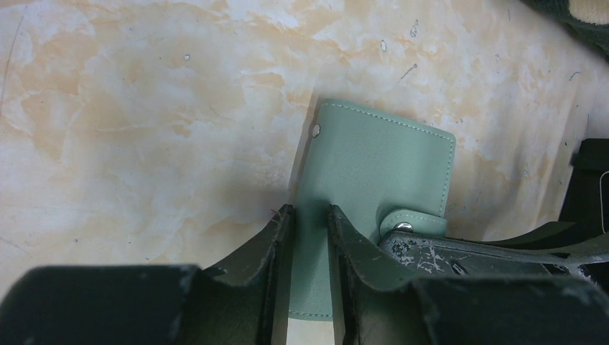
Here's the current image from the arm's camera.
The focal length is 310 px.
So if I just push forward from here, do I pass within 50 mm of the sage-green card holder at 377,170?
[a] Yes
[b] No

[a] Yes

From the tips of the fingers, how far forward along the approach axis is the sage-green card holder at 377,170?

18 mm

